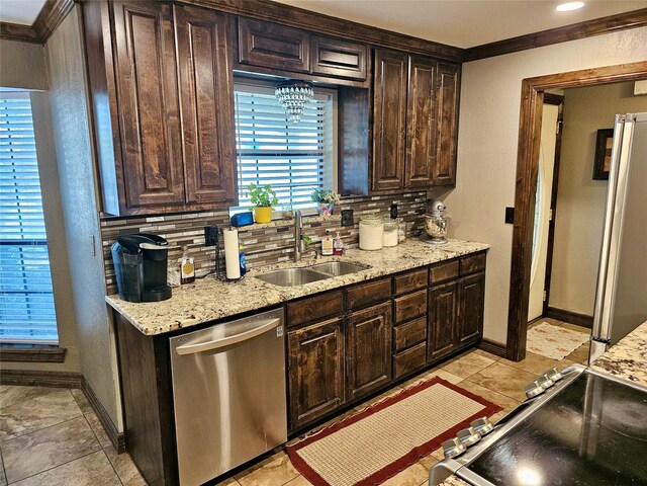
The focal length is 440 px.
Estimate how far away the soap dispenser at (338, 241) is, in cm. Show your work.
Endpoints: (338, 231), (338, 255)
True size ~ 18.0 cm
Apparent size = 255 - 231 = 24 px
Depth = focal length * true size / apparent size = 440 * 18.0 / 24 = 330.0 cm
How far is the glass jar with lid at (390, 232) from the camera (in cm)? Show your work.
Endpoints: (390, 217), (389, 247)
True size ~ 23.8 cm
Apparent size = sqrt((390 - 389)**2 + (247 - 217)**2) = 30 px
Depth = focal length * true size / apparent size = 440 * 23.8 / 30 = 349.1 cm
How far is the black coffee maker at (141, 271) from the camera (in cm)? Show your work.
Endpoints: (140, 232), (140, 302)
True size ~ 34.8 cm
Apparent size = 302 - 232 = 70 px
Depth = focal length * true size / apparent size = 440 * 34.8 / 70 = 218.7 cm
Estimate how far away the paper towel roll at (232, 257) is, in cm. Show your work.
Endpoints: (230, 229), (233, 280)
True size ~ 29.7 cm
Apparent size = sqrt((233 - 230)**2 + (280 - 229)**2) = 51 px
Depth = focal length * true size / apparent size = 440 * 29.7 / 51 = 256.2 cm
